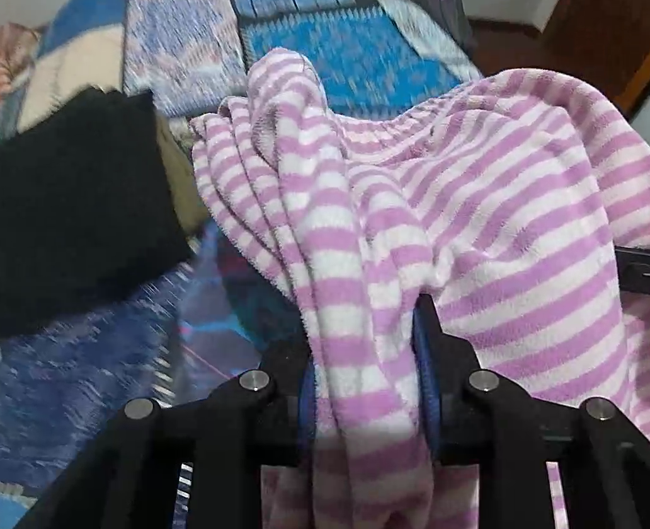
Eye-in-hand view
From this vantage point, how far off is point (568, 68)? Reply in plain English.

Point (568, 68) sits about 1572 mm away.

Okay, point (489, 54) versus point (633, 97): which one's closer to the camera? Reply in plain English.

Should be point (633, 97).

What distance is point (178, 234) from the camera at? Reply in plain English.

Approximately 284 mm.

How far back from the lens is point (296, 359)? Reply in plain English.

Looks like 96 mm.

